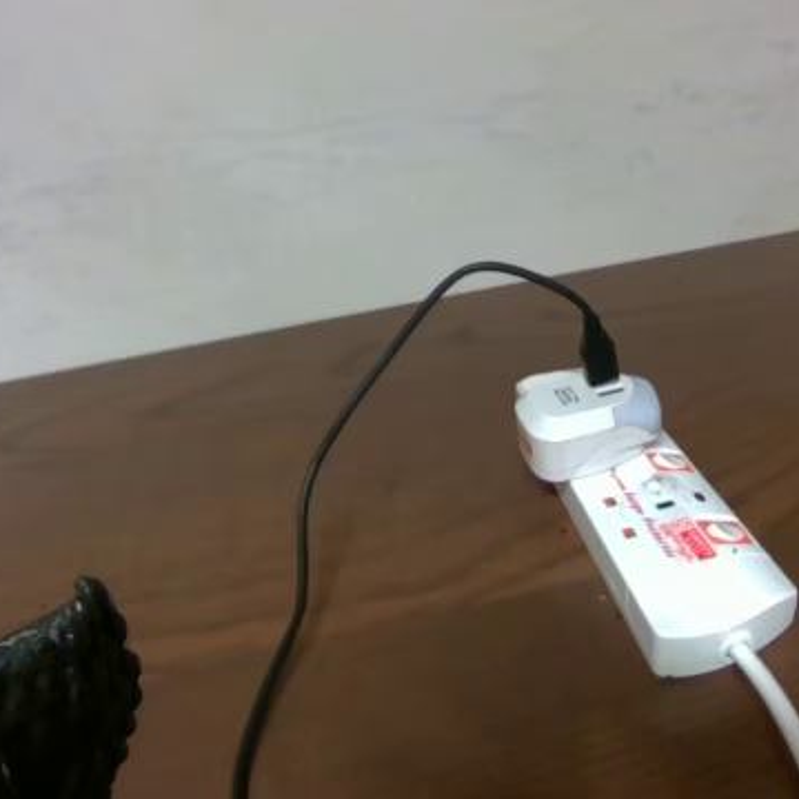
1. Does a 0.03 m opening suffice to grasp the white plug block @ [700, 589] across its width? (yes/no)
No.
